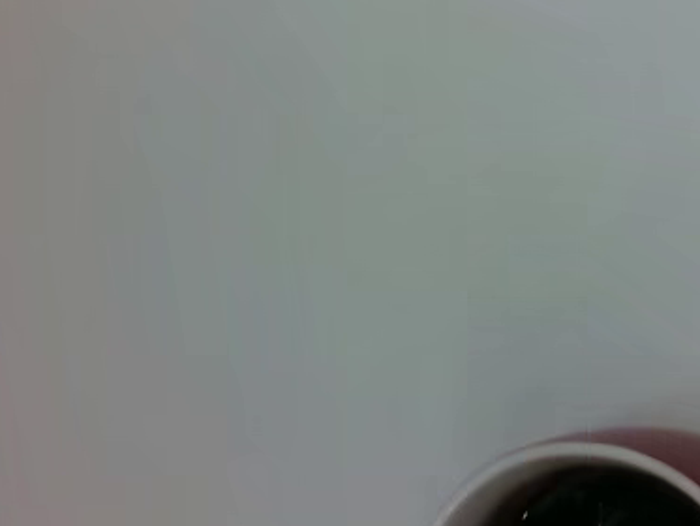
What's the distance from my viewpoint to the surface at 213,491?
380 mm.
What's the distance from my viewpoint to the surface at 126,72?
437 mm.
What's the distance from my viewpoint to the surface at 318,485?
360 mm.
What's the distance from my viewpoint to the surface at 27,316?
439 mm.
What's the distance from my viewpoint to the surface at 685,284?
312 mm.
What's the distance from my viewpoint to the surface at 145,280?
412 mm.
